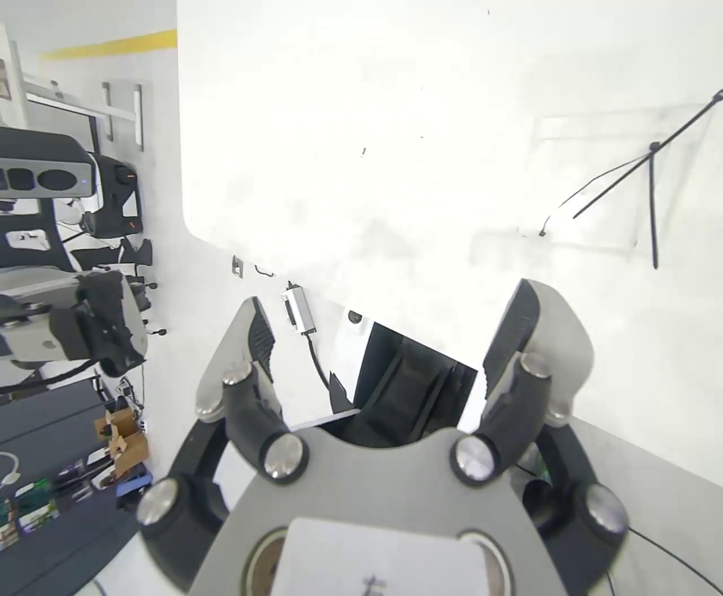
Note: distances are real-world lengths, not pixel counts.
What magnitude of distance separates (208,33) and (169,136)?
2.06 meters

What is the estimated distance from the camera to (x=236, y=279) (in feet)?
5.62

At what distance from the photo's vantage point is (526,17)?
21.3 cm

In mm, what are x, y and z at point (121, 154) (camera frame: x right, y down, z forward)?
(-2475, -1177, 2381)

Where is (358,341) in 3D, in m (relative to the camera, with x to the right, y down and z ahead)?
(-0.074, 0.190, 0.759)

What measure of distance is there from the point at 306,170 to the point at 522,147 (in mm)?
282

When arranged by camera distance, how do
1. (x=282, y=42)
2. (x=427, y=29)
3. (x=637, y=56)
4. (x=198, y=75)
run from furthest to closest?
(x=198, y=75)
(x=282, y=42)
(x=427, y=29)
(x=637, y=56)

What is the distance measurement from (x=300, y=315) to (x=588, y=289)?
1258 mm

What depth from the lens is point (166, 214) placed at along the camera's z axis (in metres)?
2.12

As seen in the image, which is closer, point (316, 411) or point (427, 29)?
point (427, 29)

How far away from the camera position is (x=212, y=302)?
76.19 inches

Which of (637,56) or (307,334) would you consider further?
(307,334)

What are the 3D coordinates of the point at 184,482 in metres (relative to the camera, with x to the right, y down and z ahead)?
(-0.051, 0.052, 0.064)

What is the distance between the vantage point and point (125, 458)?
125.90 inches

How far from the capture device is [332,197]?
35.4 centimetres

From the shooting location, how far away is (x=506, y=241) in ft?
0.82

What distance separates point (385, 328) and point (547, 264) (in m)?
0.58

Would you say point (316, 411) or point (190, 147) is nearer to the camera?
point (190, 147)

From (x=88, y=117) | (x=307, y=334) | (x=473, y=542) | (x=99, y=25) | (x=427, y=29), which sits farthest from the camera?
(x=88, y=117)

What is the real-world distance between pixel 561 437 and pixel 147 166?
3.11m

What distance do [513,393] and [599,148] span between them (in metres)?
0.24

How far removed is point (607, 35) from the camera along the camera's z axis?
19.0 cm

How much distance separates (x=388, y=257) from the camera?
32.2 cm
